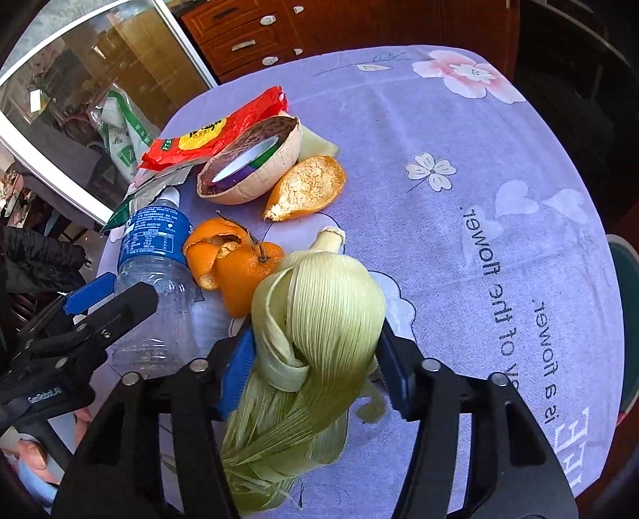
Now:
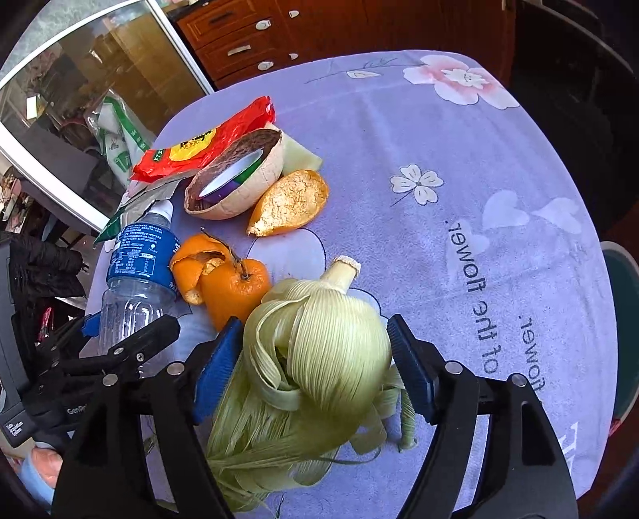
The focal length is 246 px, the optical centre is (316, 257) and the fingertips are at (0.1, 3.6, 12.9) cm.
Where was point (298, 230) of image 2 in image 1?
[315, 215]
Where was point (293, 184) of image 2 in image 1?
[310, 169]
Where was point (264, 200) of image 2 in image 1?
[282, 184]
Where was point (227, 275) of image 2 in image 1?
[244, 258]
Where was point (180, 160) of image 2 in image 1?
[189, 149]
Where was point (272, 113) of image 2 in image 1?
[284, 102]
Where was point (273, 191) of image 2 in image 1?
[290, 175]
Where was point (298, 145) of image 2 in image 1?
[312, 133]
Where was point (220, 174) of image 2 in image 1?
[233, 160]
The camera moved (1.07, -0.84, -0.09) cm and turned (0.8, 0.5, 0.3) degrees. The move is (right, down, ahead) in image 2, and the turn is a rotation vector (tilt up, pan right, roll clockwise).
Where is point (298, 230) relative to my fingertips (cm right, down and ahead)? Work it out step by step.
In image 1: (315, 215)
Lens distortion: small
Without the rotation = (315, 215) rotated by (-0.8, -0.5, -0.3) degrees = (313, 219)
Disparity in x = 313 - 298 = 15 px
Pixels from centre = 313 - 316 = -3 px
Depth = (focal length × move right - pixels from centre × move ahead) / disparity = (246 × 1.07 - (-3) × (-0.09)) / 15 = (263.22 - 0.27) / 15 = 262.95 / 15 = 17.5 cm
Right of the camera = (x - centre x) × depth / focal length = (298 - 316) × 17.5 / 246 = -1.3 cm
Down from the camera = (y - centre y) × depth / focal length = (230 - 257) × 17.5 / 246 = -1.9 cm
From the fingertips = (right, down, depth) - fingertips = (-1.3, -1.9, 17.5) - (0.1, 3.6, 12.9) = (-1.4, -5.5, 4.6) cm
Between the fingers? no
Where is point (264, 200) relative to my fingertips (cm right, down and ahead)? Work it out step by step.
In image 1: (282, 184)
Lens distortion: small
Without the rotation = (282, 184) rotated by (-0.8, -0.5, -0.3) degrees = (280, 188)
Disparity in x = 280 - 264 = 16 px
Pixels from centre = 280 - 316 = -36 px
Depth = (focal length × move right - pixels from centre × move ahead) / disparity = (246 × 1.07 - (-36) × (-0.09)) / 16 = (263.22 - 3.24) / 16 = 259.98 / 16 = 16.2 cm
Right of the camera ≈ -3.5 cm
Down from the camera ≈ -3.9 cm
From the fingertips = (right, down, depth) - fingertips = (-3.5, -3.9, 16.2) - (0.1, 3.6, 12.9) = (-3.6, -7.5, 3.3) cm
Between the fingers? no
